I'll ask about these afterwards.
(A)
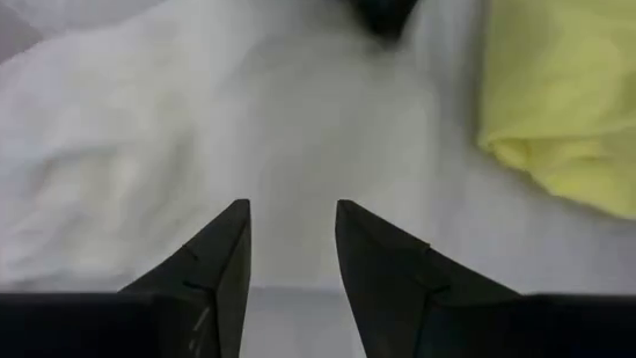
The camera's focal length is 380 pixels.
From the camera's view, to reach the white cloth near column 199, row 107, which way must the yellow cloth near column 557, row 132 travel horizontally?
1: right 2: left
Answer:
2
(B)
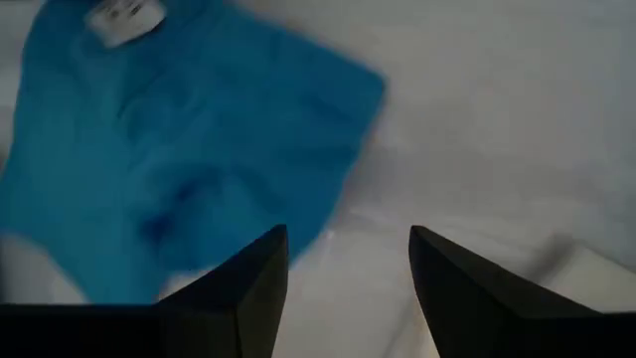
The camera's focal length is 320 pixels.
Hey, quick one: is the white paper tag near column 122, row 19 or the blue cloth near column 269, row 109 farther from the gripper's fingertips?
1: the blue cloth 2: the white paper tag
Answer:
2
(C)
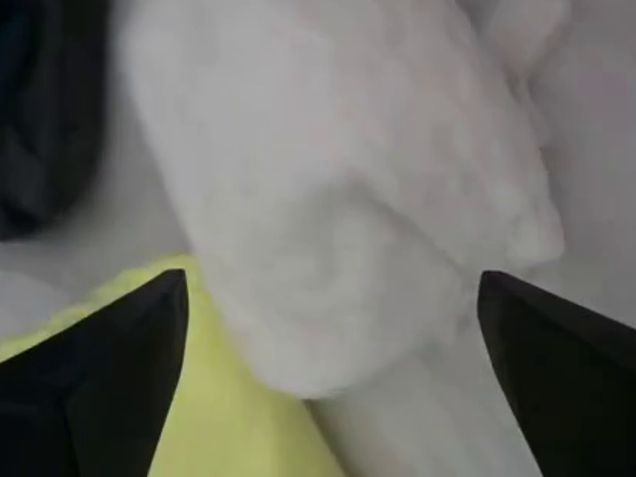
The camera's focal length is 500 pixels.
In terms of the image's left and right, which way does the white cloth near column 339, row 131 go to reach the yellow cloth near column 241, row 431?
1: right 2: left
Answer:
2
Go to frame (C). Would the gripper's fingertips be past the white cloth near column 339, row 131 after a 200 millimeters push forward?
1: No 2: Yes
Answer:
2
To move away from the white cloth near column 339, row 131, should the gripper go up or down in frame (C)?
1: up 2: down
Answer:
2
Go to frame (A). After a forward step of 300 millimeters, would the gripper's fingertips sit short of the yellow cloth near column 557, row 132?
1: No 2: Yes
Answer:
1
